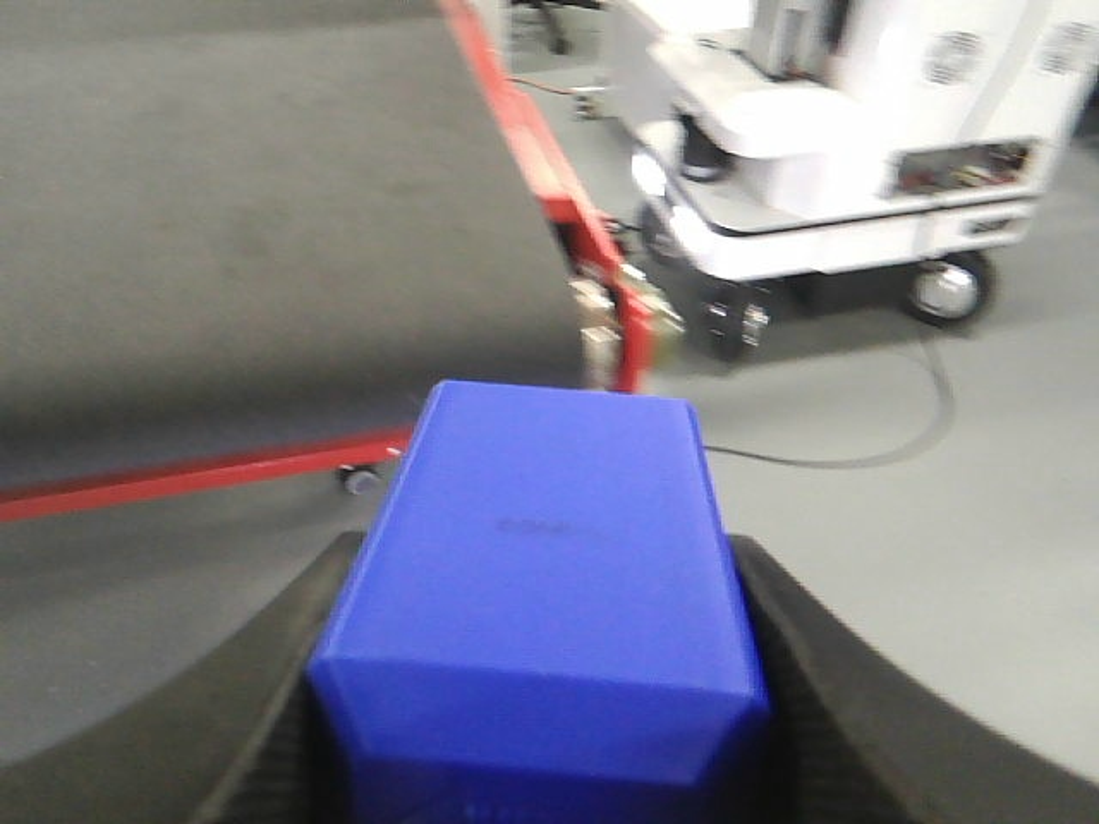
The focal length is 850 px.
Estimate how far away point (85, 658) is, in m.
1.237
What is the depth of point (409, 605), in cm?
8.8
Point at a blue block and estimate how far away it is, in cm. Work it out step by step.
Location: (536, 653)
Endpoints: (339, 603), (742, 603)
Span in pixels = 742 - 339 = 403 px
Actual span ~ 4.3 cm
Depth = focal length * actual span / span in pixels = 850 * 4.3 / 403 = 9.1 cm
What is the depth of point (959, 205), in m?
1.711
